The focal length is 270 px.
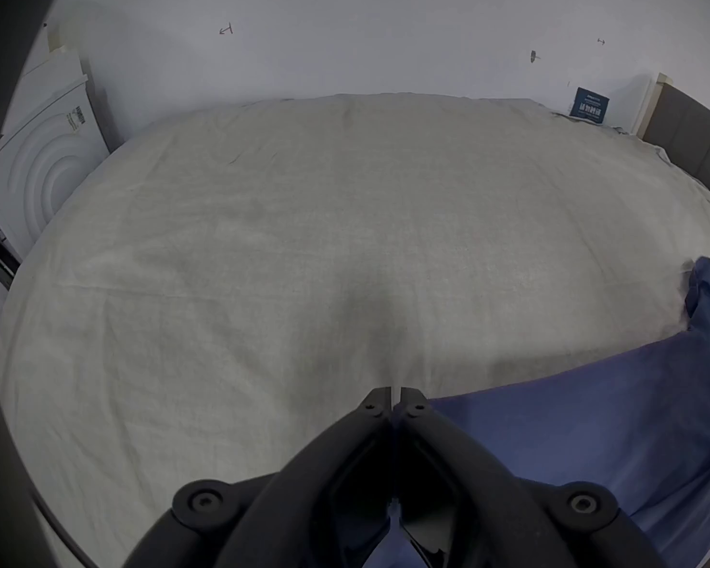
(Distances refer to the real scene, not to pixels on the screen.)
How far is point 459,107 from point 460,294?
1.896 feet

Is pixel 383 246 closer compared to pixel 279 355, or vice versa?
pixel 279 355

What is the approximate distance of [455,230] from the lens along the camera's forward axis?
0.921ft

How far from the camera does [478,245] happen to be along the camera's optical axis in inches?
10.48

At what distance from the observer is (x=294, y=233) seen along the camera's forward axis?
29.3cm

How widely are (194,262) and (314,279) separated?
149 mm

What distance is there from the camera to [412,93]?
2.123ft

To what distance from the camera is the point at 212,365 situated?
0.212 m

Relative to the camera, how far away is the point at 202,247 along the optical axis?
291 mm

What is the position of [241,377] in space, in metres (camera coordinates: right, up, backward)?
(-0.094, -0.076, -0.205)

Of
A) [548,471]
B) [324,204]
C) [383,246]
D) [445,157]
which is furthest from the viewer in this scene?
[445,157]

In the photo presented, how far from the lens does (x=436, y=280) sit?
0.244 metres

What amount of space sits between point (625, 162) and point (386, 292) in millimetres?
735

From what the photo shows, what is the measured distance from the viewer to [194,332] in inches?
9.07

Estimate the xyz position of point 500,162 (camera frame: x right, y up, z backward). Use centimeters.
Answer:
(23.5, 20.1, -37.3)

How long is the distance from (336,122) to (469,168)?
295 millimetres

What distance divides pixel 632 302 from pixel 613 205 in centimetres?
21.3

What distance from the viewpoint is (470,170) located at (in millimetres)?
356

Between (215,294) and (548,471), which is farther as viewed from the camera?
(215,294)

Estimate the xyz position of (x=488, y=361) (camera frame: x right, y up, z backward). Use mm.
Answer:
(106, -64, -196)

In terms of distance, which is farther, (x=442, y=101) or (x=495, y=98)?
(x=495, y=98)

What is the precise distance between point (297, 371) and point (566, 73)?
45.12 inches

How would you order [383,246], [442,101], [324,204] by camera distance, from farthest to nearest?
[442,101], [324,204], [383,246]
